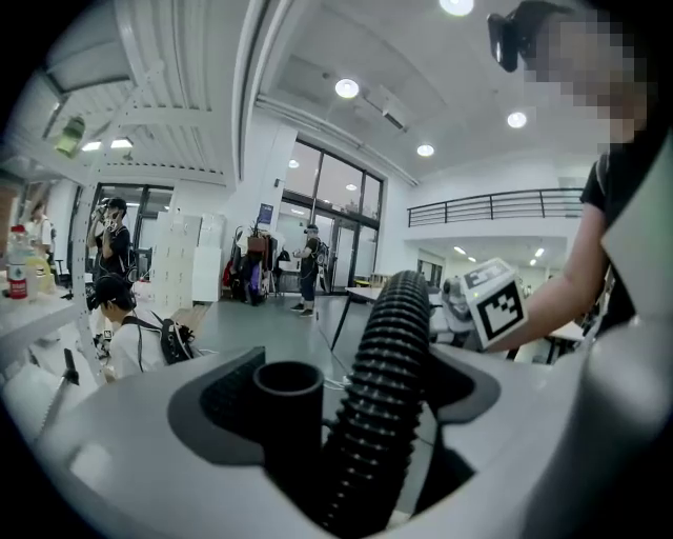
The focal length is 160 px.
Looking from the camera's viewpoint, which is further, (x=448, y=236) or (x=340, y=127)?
(x=448, y=236)

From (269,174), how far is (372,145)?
3.687 meters

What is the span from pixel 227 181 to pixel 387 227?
5.191 m

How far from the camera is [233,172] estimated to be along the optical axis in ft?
7.556

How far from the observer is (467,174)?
427.6 cm

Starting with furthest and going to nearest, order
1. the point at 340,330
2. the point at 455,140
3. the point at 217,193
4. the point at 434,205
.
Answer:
the point at 434,205 > the point at 455,140 > the point at 217,193 > the point at 340,330

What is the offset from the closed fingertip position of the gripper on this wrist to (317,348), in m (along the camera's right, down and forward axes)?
(-0.291, 0.872, 1.594)

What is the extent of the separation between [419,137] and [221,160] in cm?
564.4

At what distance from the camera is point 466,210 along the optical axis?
170.73 inches

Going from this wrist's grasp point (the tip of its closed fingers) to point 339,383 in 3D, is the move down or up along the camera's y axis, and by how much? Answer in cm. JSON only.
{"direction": "down", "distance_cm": 90.6}

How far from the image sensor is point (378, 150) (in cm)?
483.2

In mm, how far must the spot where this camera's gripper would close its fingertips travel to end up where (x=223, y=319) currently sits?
2646

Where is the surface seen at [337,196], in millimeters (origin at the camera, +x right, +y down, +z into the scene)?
(-150, -2383, 4919)

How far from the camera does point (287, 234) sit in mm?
4179

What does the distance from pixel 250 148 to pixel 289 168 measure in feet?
4.006

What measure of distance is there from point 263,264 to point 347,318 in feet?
6.856

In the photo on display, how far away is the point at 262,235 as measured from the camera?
323.6cm

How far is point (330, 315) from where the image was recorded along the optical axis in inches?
120.60

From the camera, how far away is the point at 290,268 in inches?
124.87

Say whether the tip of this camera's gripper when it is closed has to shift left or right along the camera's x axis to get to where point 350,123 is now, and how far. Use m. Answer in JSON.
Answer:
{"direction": "right", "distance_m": 0.267}

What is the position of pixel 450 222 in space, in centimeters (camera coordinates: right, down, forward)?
(382.0, -162.6, 480.9)

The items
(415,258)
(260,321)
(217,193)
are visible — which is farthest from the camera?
(415,258)

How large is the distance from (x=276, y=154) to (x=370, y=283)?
4466mm

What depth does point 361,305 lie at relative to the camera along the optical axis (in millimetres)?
4217

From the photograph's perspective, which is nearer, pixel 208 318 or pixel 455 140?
pixel 208 318

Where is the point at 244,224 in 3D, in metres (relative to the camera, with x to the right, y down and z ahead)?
(-2.202, -1.004, 3.198)

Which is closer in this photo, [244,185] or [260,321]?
[260,321]
